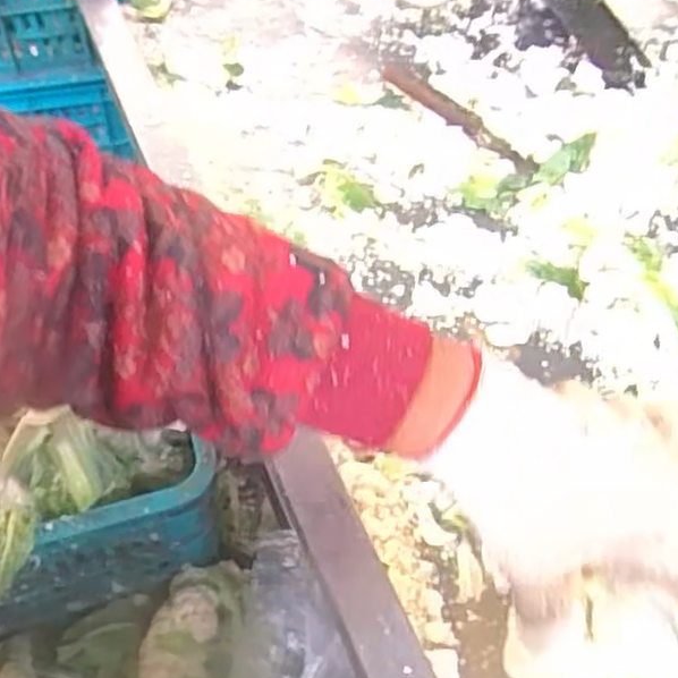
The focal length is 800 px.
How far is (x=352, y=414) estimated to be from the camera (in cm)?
34.7

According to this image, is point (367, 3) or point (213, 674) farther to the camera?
point (367, 3)

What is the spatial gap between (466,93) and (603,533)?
0.51 meters

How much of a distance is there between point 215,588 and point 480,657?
0.33 metres

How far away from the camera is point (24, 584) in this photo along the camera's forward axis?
0.72m

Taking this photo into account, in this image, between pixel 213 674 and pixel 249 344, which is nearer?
pixel 249 344

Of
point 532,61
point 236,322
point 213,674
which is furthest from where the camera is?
point 532,61

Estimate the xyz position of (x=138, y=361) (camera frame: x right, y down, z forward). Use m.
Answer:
(-0.083, 0.009, 0.328)

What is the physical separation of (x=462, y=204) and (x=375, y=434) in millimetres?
374

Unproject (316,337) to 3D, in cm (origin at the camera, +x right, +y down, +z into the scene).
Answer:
(-0.9, -0.1, 33.5)

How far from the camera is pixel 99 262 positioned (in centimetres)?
31.8

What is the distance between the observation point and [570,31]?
826 mm

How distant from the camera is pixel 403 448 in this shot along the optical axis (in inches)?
13.78

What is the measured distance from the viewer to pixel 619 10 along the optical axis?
34.35 inches

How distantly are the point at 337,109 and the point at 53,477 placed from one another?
0.40 metres

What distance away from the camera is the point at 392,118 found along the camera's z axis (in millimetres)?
720

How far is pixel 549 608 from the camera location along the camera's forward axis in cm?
37.9

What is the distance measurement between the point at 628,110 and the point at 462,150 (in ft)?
0.58

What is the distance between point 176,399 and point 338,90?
0.47 meters

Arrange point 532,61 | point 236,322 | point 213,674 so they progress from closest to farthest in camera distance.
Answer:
point 236,322
point 213,674
point 532,61

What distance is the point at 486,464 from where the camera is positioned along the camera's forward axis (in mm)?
367

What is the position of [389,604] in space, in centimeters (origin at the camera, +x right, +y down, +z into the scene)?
(2.6, 13.7, 41.8)

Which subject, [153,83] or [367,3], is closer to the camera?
[153,83]
